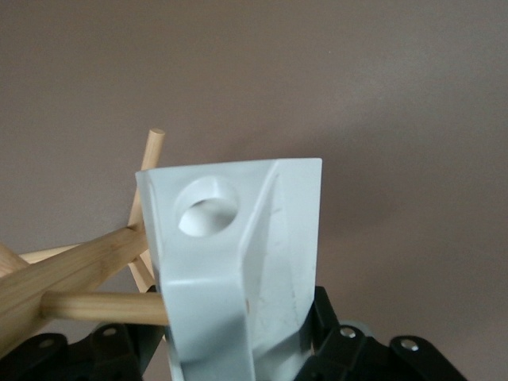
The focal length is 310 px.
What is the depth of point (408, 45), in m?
0.379
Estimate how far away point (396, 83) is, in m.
0.380
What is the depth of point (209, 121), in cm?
36.6
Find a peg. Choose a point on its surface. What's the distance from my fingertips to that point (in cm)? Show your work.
Where the fingertips would meet: at (237, 310), depth ~ 16.4 cm
Peg: at (99, 306), depth ~ 10.6 cm
Forward = object depth - fingertip depth = 10.6 - 16.4 = -5.8 cm
Right of the fingertips ~ -4.4 cm
Down from the fingertips ~ -2.3 cm
Straight-line distance = sqrt(forward**2 + right**2 + down**2) = sqrt((-5.8)**2 + (-4.4)**2 + (-2.3)**2) = 7.6 cm
